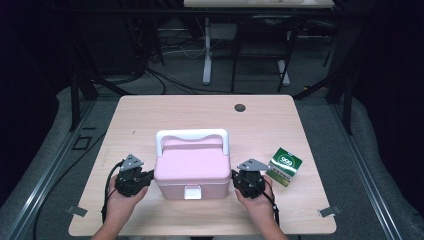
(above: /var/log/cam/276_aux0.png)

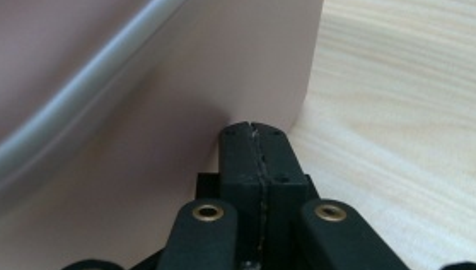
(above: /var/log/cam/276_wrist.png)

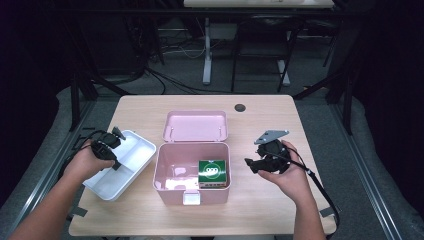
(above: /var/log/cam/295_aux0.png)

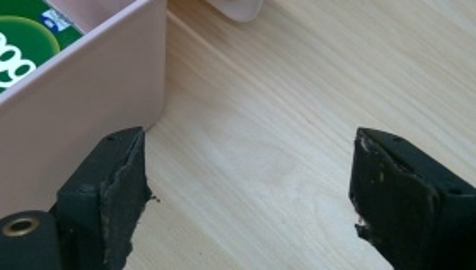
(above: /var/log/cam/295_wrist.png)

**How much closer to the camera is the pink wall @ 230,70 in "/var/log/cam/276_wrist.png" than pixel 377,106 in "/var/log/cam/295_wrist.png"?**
7.8 inches

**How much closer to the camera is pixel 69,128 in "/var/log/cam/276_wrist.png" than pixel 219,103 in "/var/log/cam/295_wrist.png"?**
8.2 inches

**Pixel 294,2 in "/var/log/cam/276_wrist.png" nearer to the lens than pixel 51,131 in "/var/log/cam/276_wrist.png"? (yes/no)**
No

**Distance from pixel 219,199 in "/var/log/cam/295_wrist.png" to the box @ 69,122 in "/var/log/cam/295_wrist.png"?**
4.6 inches

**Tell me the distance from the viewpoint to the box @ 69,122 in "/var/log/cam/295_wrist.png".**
6.0 inches

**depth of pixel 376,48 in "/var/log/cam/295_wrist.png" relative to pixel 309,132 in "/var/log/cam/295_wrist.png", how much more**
1.7 inches

